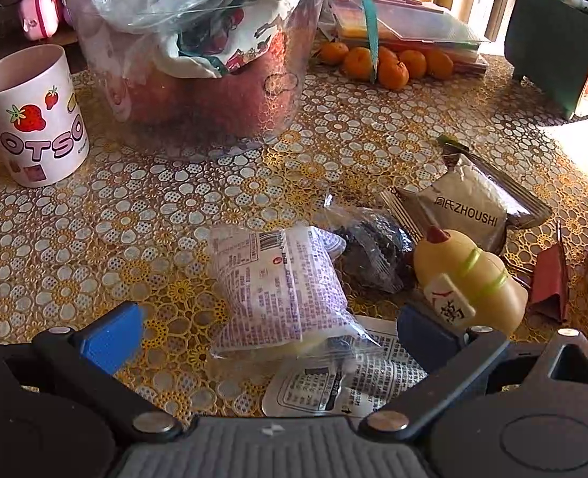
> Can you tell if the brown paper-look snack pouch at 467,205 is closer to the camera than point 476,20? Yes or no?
yes
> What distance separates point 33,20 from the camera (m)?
approximately 1.087 m
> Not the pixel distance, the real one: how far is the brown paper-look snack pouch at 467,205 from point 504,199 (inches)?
approximately 1.2 in
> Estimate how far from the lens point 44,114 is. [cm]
approximately 24.1 cm
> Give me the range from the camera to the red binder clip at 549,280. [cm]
approximately 23.2 cm
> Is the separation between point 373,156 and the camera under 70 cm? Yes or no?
yes
